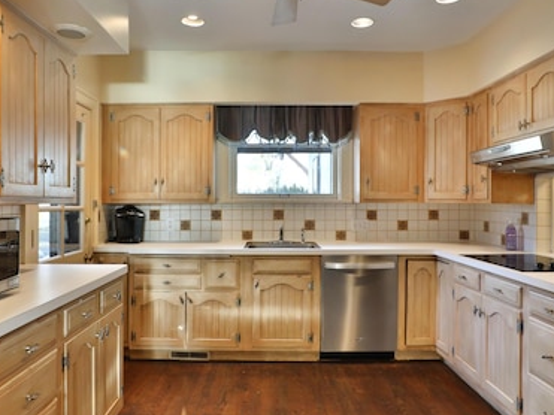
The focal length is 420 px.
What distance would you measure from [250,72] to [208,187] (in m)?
1.06

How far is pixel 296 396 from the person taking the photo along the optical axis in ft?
9.22

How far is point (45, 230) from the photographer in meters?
2.85

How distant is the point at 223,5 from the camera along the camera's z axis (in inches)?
106

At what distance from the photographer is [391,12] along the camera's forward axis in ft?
9.41

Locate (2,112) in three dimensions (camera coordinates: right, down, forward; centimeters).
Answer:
(-113, -39, 167)

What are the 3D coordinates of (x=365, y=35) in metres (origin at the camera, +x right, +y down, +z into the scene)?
(0.68, -1.35, 3.26)

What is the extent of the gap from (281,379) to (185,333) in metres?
0.84

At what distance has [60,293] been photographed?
1673 mm

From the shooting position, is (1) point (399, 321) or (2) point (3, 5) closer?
(2) point (3, 5)

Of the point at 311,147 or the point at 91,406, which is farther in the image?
the point at 311,147

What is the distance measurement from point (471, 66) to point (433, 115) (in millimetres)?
468

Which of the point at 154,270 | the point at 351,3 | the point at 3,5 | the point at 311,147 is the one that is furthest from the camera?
the point at 311,147

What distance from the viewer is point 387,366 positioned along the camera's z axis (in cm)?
334

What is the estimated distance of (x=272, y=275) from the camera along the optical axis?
132 inches

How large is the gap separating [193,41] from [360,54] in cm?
143

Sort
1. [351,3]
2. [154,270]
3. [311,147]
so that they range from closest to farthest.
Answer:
[351,3]
[154,270]
[311,147]

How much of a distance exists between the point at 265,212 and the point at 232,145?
2.35 ft

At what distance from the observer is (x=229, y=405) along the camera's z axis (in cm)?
266

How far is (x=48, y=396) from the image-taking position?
62.1 inches

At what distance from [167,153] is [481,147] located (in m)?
2.56

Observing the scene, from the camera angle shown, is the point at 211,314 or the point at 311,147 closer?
the point at 211,314

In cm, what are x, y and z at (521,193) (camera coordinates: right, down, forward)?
(189, -11, 329)
